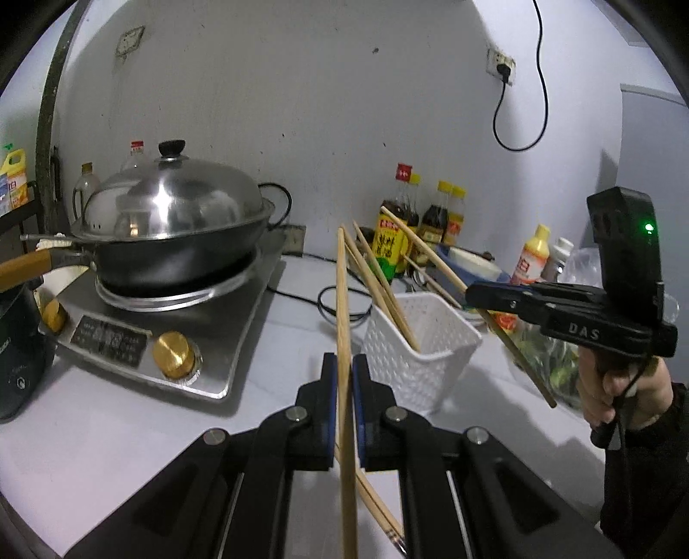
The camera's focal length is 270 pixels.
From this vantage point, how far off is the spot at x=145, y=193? About 0.222 metres.
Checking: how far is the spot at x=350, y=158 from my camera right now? About 0.545 metres.
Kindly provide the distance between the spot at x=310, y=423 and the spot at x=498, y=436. About 0.323 metres.
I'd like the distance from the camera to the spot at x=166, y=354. About 0.194 metres.
